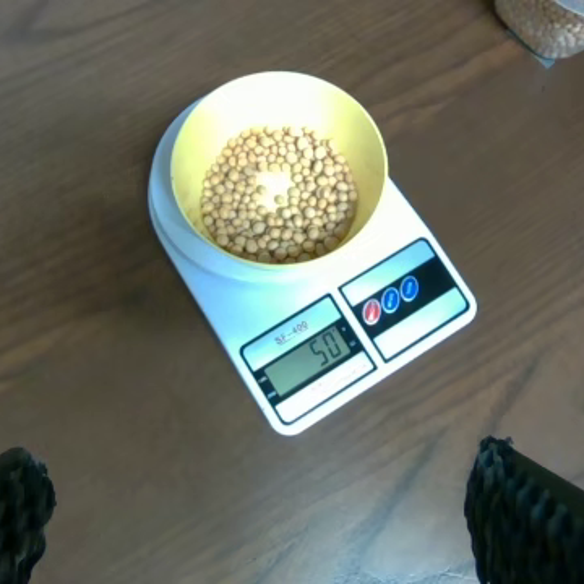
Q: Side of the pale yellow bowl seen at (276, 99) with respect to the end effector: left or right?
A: Right.
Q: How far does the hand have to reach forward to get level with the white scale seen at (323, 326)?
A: 21.4 cm.
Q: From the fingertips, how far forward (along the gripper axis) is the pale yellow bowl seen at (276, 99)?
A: 26.3 cm.
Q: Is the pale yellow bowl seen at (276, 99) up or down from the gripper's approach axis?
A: Up.
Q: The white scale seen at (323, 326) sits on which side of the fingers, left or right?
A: Right.
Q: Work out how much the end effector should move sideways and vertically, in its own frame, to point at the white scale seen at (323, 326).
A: Right 4.0 cm / down 9.0 cm.
